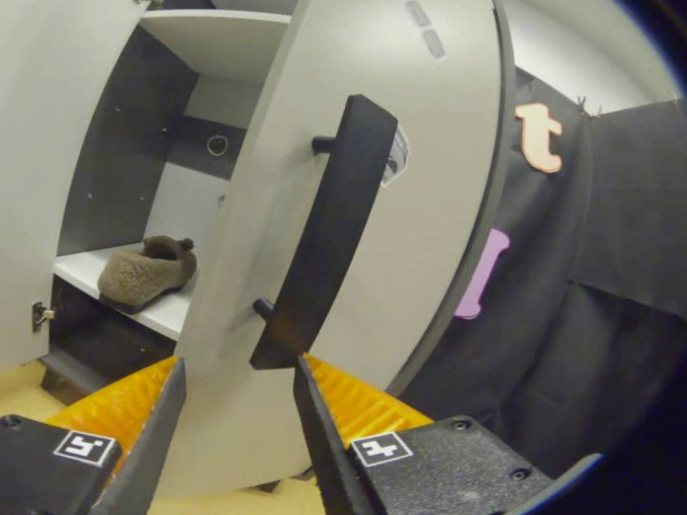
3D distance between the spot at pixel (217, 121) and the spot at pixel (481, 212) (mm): 549
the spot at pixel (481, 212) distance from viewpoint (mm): 292
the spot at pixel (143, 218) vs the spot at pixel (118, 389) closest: spot at pixel (118, 389)
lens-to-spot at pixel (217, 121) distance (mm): 564
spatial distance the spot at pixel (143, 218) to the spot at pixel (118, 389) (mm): 595
